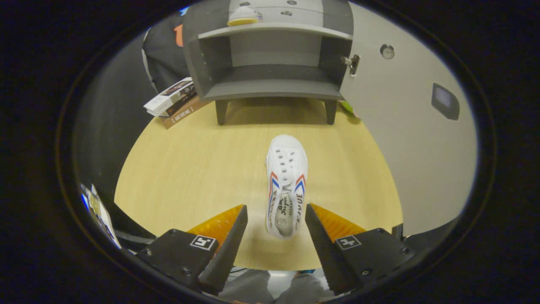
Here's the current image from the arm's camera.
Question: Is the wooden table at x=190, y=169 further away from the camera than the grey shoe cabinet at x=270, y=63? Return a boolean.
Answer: false

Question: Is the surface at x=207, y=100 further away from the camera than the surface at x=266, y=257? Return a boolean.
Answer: true

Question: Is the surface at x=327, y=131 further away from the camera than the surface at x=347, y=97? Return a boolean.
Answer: true

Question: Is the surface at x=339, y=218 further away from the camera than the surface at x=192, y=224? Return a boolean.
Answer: false

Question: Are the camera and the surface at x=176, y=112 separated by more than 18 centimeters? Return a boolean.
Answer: true

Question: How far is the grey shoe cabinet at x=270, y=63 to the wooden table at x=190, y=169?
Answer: About 54.2 centimeters apart.

